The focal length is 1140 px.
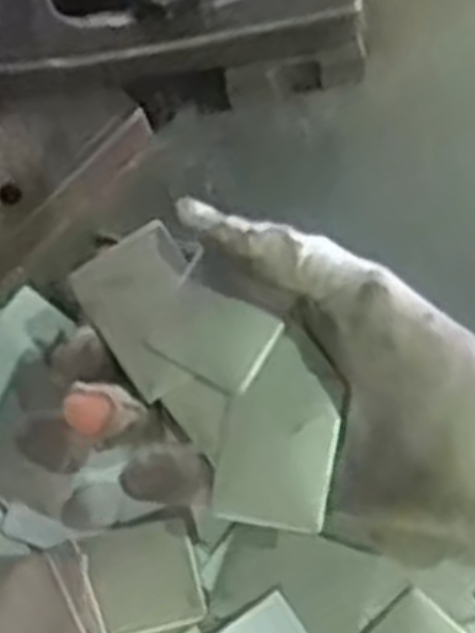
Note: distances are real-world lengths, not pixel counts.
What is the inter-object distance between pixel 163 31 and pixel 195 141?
0.043 meters

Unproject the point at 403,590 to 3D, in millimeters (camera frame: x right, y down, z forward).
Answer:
(53, 89, 362)

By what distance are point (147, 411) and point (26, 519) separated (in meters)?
0.064

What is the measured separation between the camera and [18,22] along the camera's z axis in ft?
1.281

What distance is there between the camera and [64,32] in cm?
38.0

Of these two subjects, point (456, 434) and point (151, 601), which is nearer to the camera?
point (456, 434)

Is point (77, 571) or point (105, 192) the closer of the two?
point (77, 571)

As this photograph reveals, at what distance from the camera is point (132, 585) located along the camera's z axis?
1.211 ft

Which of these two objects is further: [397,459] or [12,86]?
[12,86]

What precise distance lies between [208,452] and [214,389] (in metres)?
0.019

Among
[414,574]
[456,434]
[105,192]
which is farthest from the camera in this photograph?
[105,192]

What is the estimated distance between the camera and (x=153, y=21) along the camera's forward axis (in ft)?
1.258

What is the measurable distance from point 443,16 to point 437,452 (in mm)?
179

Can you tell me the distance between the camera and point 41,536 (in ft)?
1.246

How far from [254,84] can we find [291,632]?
191mm

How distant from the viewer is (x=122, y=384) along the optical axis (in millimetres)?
355

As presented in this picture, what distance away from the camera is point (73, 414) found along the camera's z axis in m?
0.345

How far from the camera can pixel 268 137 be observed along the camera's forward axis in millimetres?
414

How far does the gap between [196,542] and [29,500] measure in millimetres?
57

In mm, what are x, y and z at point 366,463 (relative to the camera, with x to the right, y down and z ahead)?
(38, 44, 334)

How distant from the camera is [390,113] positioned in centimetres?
41.9

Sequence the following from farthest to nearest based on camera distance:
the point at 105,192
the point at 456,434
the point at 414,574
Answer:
the point at 105,192 → the point at 414,574 → the point at 456,434

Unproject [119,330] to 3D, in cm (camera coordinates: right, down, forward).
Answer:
(-3.6, 0.4, 35.7)
